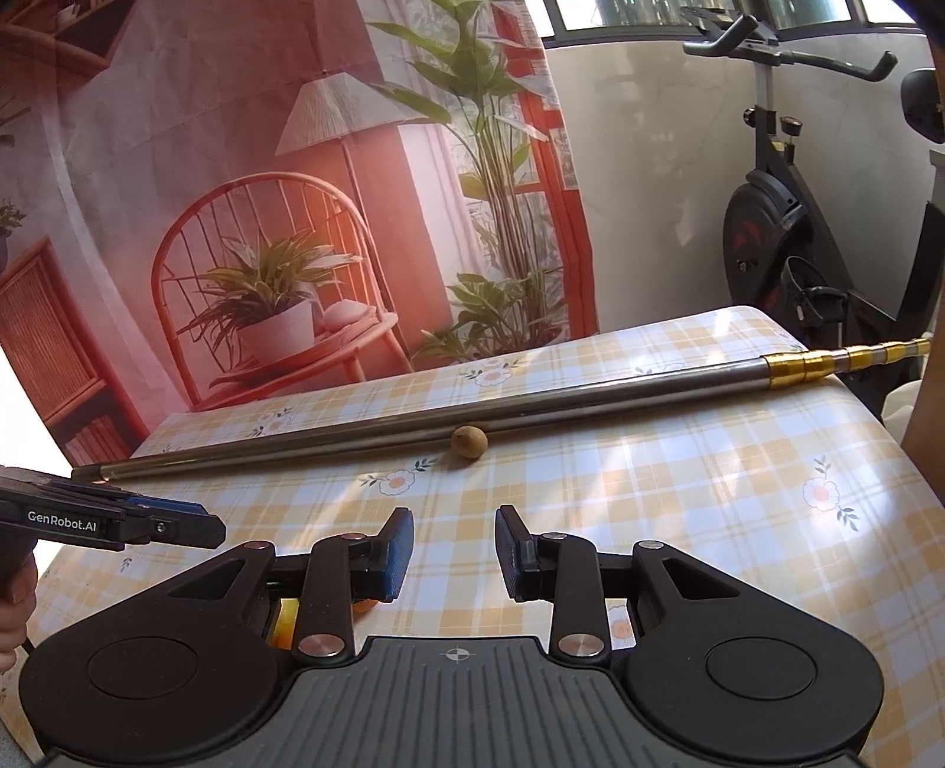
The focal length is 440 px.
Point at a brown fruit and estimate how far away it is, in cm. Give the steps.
Location: (470, 441)
Edges: (452, 434), (486, 451)
Size in pixels = √((486 - 452)² + (451 - 434)²) = 38 px
True size ≈ 3.0 cm
Distance = focal length · true size / size in pixels = 440 · 3.0 / 38 = 34.7 cm
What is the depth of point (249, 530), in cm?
35.4
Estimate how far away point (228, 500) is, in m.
0.400
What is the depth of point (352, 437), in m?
0.397
